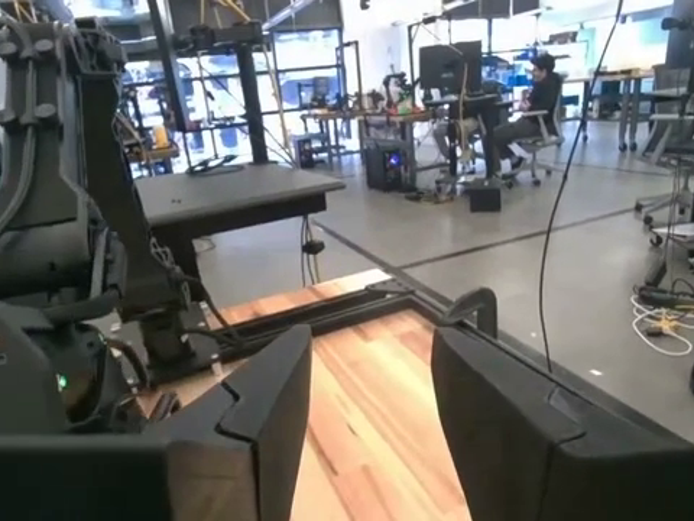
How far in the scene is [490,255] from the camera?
319.9 cm

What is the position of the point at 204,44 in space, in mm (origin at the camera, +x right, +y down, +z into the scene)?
(-385, -583, 1253)

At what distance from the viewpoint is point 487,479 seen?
78mm

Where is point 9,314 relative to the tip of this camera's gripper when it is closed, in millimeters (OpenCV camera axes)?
(-156, 5, 91)

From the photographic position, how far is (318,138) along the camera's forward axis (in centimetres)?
518.5

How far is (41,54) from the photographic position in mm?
321

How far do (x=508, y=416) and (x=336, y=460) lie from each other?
0.416m

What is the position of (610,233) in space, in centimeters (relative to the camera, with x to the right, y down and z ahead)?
(189.1, -19.2, 338.4)

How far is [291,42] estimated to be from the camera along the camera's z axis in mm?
5038

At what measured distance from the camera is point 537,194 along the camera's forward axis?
4552mm

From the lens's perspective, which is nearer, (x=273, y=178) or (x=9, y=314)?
(x=9, y=314)

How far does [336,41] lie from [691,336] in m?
4.362

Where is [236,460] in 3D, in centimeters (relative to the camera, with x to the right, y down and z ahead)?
(-1.2, 2.1, 5.0)

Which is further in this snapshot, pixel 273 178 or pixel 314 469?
pixel 273 178

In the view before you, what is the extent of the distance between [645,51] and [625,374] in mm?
3998

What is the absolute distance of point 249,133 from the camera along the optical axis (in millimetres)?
1389

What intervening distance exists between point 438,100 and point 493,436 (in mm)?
4724

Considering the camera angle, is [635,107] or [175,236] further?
[635,107]

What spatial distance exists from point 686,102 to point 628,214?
1.389 metres

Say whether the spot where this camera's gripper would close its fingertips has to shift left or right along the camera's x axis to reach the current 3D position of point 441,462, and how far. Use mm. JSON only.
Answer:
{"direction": "right", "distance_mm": 80}

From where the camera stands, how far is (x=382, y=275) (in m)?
0.839

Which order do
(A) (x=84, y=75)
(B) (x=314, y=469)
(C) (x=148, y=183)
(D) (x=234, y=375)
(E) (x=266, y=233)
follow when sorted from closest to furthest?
(D) (x=234, y=375)
(A) (x=84, y=75)
(B) (x=314, y=469)
(C) (x=148, y=183)
(E) (x=266, y=233)

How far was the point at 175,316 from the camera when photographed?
1.988 ft

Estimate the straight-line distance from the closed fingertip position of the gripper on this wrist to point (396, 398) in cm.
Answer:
44.8

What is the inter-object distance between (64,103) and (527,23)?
5.615 m

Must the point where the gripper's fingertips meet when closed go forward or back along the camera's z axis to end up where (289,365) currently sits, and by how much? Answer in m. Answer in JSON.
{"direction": "back", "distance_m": 0.028}

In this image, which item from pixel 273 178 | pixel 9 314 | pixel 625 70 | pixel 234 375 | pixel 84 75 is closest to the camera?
pixel 234 375
